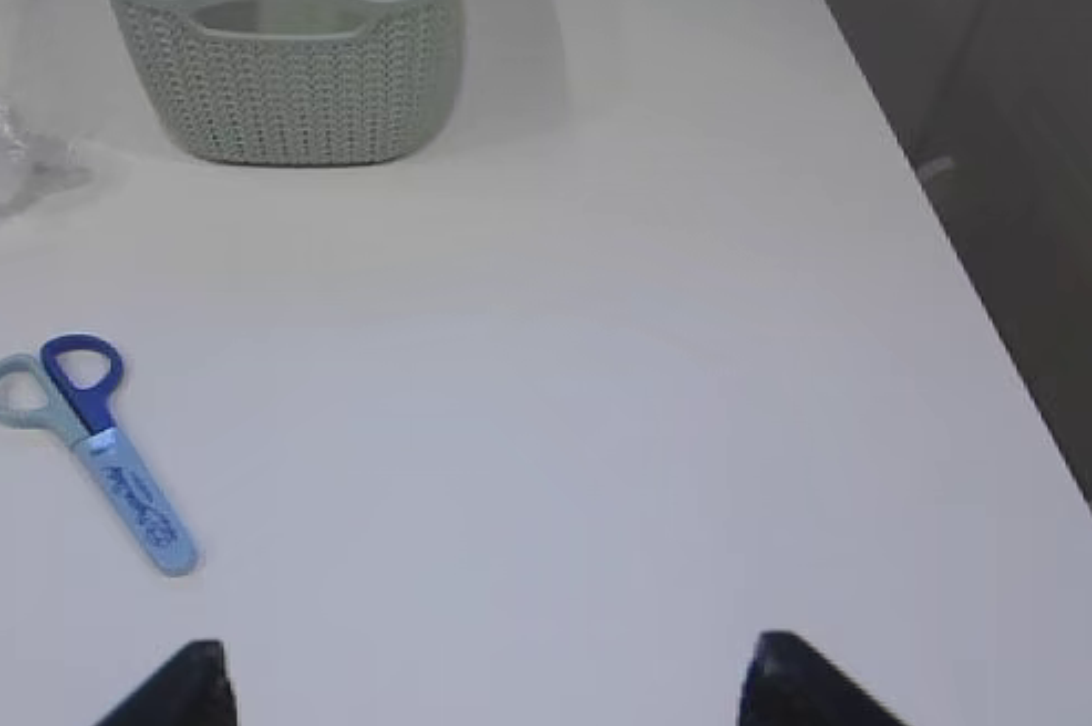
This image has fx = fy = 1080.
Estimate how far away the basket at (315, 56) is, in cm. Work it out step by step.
Real size ≈ 14.4 cm
Opposite edges: (134, 58), (461, 58)
Size in the image = 461 - 134 = 327 px
Depth = focal length · real size / size in the image = 1080 · 14.4 / 327 = 47.6 cm
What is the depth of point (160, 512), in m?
0.389
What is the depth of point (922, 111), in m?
0.833
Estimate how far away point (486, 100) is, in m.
0.558
